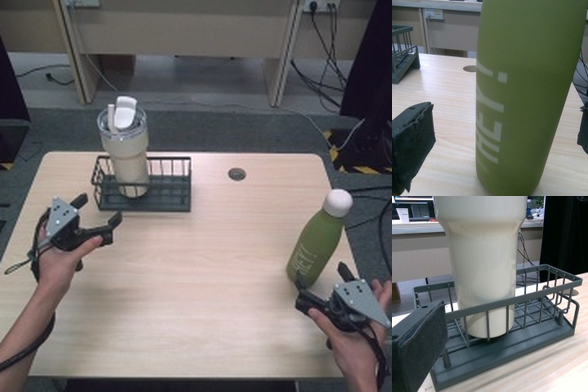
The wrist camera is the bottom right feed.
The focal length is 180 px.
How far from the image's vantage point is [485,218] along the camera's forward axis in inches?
6.31

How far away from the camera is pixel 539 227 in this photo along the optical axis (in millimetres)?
1666

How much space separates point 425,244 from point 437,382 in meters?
1.34

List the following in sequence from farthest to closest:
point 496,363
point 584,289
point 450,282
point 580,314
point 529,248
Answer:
point 529,248
point 584,289
point 580,314
point 450,282
point 496,363

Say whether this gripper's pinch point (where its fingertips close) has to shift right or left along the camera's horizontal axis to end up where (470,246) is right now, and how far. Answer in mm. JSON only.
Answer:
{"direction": "left", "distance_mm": 41}

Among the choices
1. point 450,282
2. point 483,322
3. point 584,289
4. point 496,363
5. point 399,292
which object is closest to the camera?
point 483,322

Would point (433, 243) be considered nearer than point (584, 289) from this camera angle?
No

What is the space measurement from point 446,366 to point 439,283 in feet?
0.38

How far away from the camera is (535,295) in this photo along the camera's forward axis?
22.5cm

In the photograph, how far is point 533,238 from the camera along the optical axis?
169.7 centimetres

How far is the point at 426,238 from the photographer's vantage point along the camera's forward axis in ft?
4.55

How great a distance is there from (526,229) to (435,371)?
63.91 inches

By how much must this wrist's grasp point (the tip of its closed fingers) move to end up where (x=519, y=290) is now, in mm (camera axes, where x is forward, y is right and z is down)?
(368, 60, -18)

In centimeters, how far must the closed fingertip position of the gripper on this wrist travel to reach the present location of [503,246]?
9.2

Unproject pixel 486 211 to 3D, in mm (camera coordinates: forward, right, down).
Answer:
(158, -3, -73)

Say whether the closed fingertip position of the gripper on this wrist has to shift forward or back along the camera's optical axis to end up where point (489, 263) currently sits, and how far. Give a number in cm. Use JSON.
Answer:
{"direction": "forward", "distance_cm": 7.6}

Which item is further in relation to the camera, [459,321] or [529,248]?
[529,248]

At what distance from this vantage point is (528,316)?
30.6cm

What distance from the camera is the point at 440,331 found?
0.09 m

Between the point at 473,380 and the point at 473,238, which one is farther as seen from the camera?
the point at 473,380

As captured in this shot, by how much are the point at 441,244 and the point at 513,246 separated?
1.35m

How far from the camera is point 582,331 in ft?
1.00

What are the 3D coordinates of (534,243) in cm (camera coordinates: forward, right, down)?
(172.2, 44.4, -50.8)

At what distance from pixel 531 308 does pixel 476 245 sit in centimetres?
17.7

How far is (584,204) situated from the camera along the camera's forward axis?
1263 mm

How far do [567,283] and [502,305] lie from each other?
0.349ft

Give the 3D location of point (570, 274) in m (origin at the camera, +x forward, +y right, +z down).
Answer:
(0.273, 0.130, -0.031)
